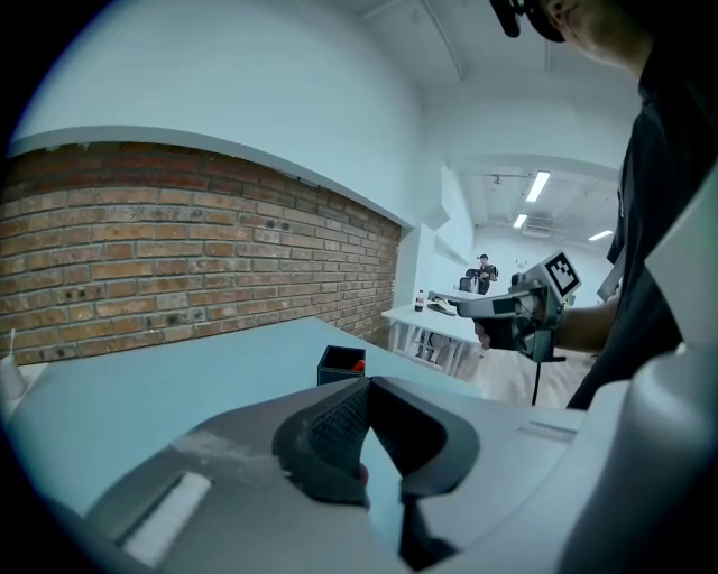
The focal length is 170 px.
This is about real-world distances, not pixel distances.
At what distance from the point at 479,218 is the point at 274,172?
5134 millimetres

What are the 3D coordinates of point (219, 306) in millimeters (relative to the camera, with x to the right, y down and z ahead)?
(-529, 60, 522)

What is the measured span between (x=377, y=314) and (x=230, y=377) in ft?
3.737

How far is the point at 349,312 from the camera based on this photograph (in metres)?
1.106

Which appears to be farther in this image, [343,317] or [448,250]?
[448,250]

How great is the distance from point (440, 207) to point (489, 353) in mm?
2123

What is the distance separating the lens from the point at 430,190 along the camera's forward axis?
3.948 ft

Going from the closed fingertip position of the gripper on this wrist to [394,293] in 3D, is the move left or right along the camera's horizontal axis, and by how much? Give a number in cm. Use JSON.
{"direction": "right", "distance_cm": 29.1}

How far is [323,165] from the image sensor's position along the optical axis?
23.86 inches

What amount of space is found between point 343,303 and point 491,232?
4778mm

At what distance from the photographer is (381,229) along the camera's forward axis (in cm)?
122.1

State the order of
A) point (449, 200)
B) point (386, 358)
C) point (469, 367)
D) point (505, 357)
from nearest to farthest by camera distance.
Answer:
point (386, 358)
point (449, 200)
point (469, 367)
point (505, 357)

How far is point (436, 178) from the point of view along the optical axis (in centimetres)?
116.3

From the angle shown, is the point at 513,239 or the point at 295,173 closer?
the point at 295,173

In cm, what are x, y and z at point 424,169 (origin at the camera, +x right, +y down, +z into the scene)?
(53.0, -101.9, 120.4)

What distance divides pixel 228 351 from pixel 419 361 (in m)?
0.922

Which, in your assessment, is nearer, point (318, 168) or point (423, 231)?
point (318, 168)

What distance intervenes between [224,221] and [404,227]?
1260 millimetres

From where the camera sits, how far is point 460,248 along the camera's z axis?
304.9 centimetres

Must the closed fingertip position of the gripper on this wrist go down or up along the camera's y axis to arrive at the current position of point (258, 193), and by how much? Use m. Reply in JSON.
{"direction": "up", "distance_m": 0.436}

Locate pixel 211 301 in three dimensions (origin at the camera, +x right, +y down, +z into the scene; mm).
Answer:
(-544, 38, 498)

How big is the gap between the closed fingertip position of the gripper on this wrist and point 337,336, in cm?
58.7

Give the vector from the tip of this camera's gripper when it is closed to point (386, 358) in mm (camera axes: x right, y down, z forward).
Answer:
(76, 174, 435)

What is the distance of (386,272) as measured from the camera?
1.375 metres

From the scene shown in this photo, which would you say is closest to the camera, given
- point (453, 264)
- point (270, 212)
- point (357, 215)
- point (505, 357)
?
point (270, 212)

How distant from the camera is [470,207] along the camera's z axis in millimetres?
3622

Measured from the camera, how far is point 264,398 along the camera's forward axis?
1.020ft
